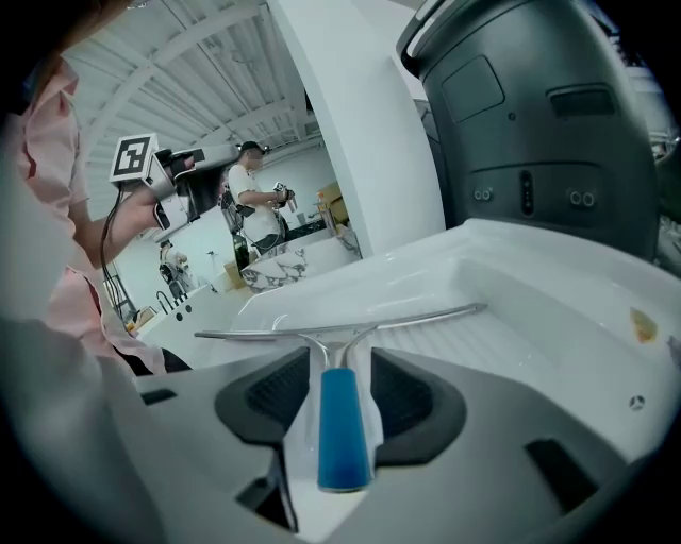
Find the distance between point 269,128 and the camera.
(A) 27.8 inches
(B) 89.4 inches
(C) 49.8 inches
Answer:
(B) 89.4 inches
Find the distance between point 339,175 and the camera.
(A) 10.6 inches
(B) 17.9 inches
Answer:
(B) 17.9 inches
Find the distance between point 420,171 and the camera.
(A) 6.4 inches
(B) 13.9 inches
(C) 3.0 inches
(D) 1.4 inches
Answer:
(B) 13.9 inches
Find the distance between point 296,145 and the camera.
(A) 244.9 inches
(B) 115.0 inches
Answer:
(B) 115.0 inches
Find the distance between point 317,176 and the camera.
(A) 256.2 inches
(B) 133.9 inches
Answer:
(B) 133.9 inches
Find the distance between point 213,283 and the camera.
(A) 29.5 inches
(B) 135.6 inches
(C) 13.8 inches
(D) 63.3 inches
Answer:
(B) 135.6 inches
